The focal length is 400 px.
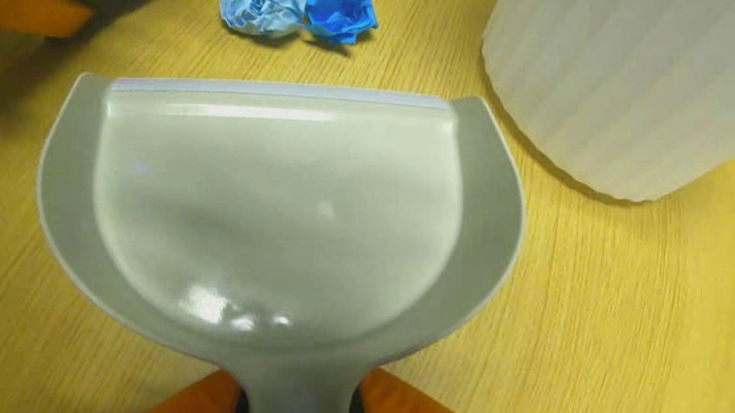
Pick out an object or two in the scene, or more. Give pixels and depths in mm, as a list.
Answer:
- dustpan (281, 213): 173 mm

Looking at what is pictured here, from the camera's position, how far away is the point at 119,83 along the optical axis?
6.55 inches

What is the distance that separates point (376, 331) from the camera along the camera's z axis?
0.512 feet

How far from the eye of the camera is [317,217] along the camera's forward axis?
0.18m

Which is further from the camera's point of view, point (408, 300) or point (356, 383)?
point (408, 300)

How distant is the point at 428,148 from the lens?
0.655 feet

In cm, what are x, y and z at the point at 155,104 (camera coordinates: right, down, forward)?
(-10.3, -5.8, 17.1)

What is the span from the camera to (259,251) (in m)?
0.16

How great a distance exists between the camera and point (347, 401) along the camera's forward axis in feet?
0.36

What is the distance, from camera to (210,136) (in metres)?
0.18

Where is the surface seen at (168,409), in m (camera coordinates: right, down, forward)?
(-0.056, 0.070, 0.093)

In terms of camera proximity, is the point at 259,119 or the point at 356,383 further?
the point at 259,119

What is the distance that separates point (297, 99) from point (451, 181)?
8.8 cm

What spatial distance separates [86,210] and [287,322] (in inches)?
4.05

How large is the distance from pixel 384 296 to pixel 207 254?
0.255ft

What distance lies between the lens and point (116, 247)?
145 millimetres

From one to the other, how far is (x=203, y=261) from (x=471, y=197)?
0.417 ft
